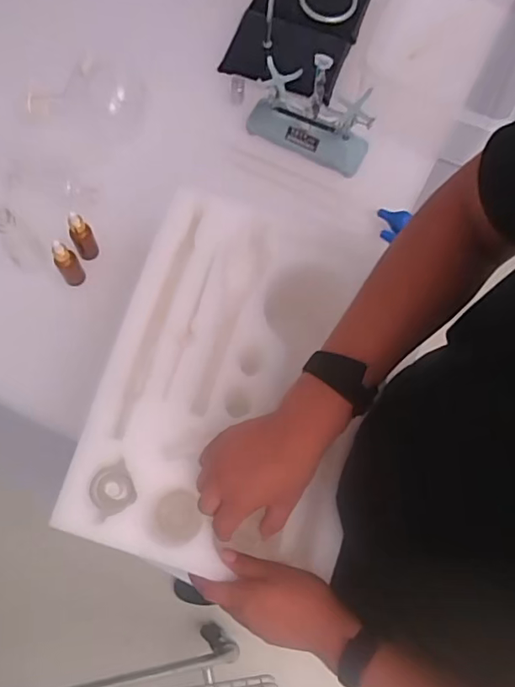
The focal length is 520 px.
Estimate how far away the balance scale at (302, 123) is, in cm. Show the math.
Edge pixels: (257, 101), (367, 151)
Physical size ~ 18.0 cm
Size in pixels = sqrt((367 - 257)**2 + (151 - 101)**2) = 121 px
Depth = focal length * physical size / size in pixels = 520 * 18.0 / 121 = 77.4 cm
